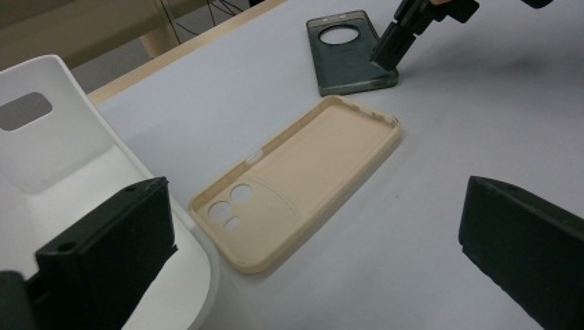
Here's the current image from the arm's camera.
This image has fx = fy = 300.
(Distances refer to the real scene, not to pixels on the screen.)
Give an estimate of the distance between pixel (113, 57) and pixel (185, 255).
Taking depth into account, pixel (113, 57) and pixel (185, 255) are 254.9 cm apart.
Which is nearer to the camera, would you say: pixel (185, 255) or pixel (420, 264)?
In this photo, of pixel (185, 255) and pixel (420, 264), the one closer to the camera is pixel (420, 264).
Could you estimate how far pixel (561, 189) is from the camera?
The camera is separated from pixel (561, 189) by 19.1 cm.
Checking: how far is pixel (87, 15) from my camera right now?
Seen from the camera, pixel (87, 15) lies at a depth of 133.6 cm.
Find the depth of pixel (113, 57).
In this image, the depth of pixel (113, 57) is roughly 223.0 cm.
